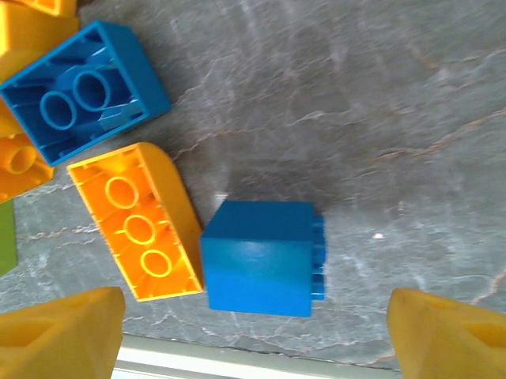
[request] How should the gripper move sideways to get away from the upturned orange brick at pixel (138, 221): to the left or to the right?
[reply] Right
[request] Which 3D move takes the upturned orange brick at pixel (138, 221) to the blue brick at pixel (260, 257), stated as camera left/right, up/down and forward/back distances? (Unit: cm) Roughly is fine.
[reply] Right by 5 cm, down by 1 cm and back by 2 cm
